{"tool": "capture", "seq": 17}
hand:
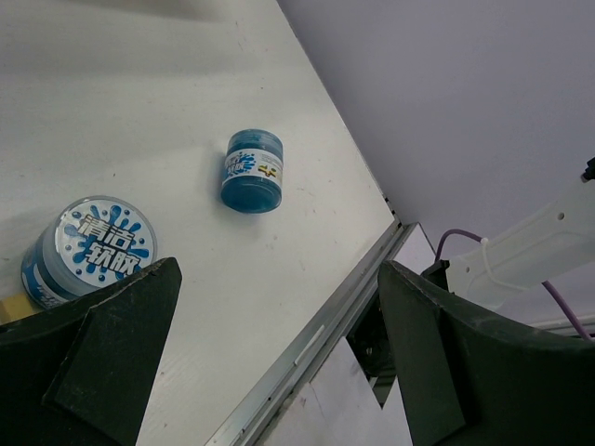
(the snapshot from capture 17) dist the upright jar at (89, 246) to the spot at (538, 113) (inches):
27
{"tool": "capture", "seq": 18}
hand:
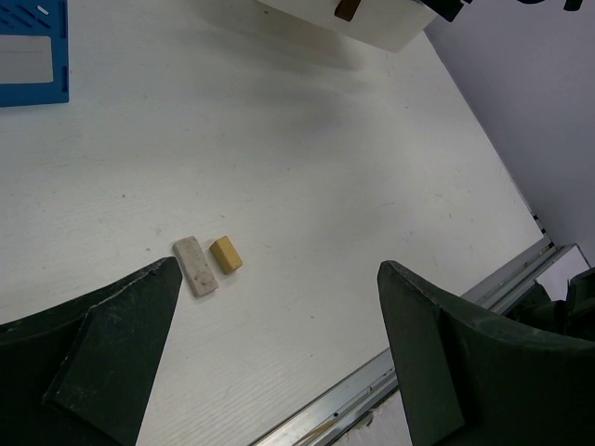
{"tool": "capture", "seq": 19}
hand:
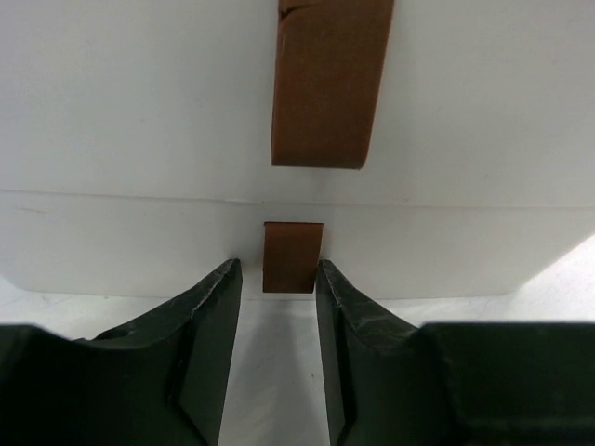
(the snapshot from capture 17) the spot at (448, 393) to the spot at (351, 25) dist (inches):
29
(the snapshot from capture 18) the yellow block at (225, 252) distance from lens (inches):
13
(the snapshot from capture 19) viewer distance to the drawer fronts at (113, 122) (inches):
4
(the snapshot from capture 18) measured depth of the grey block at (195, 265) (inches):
13
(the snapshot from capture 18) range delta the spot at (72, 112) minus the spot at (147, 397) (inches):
9
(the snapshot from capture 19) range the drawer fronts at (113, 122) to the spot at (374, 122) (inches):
3
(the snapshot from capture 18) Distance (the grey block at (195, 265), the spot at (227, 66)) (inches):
10
